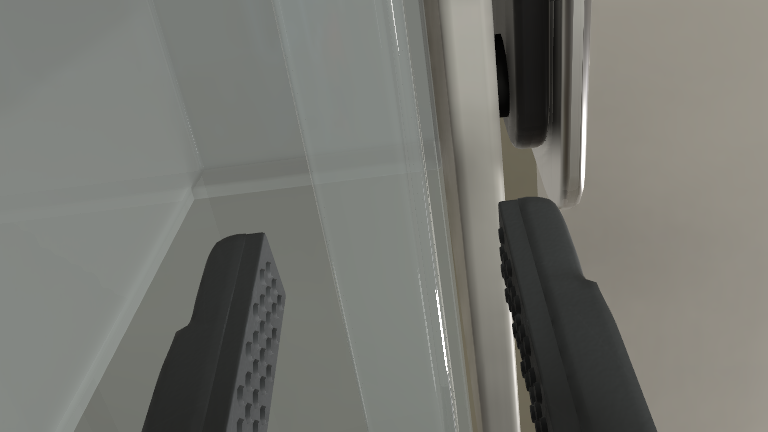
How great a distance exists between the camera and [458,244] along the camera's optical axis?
24.5cm

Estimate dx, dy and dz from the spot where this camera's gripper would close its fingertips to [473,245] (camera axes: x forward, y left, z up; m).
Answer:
(0.052, -0.023, -0.001)

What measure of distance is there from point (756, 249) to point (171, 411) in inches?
26.15

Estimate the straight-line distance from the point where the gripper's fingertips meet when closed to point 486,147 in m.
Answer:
0.050

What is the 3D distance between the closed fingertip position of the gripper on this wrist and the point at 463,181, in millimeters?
49

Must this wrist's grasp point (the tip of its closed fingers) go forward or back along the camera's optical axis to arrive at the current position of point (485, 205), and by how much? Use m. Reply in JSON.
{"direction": "forward", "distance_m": 0.046}

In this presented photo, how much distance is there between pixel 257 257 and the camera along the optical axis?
0.121 m

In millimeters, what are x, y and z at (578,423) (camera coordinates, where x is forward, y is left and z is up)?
(86, -24, -26)

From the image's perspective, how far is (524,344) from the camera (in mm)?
101

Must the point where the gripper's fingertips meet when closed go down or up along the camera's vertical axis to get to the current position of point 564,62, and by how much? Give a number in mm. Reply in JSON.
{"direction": "up", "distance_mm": 38}

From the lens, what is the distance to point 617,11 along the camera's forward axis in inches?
21.13

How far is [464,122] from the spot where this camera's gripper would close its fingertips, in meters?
0.049

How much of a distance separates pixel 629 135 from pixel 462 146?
464 millimetres

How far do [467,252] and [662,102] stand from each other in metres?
0.453

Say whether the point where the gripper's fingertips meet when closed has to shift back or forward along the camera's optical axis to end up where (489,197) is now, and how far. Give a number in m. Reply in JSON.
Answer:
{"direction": "forward", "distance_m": 0.045}

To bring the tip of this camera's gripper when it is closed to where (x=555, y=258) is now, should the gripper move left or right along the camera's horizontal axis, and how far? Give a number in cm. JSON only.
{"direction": "right", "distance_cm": 2.6}

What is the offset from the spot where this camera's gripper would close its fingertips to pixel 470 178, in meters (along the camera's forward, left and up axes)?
(0.042, -0.021, 0.016)

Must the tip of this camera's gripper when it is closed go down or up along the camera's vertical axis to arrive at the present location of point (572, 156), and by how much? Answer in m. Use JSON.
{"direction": "up", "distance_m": 0.020}

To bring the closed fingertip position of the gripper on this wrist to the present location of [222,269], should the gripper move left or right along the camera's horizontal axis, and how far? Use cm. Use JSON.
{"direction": "left", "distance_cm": 2.8}

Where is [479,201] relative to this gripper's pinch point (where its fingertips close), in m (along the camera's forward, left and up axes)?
(0.045, -0.024, 0.010)
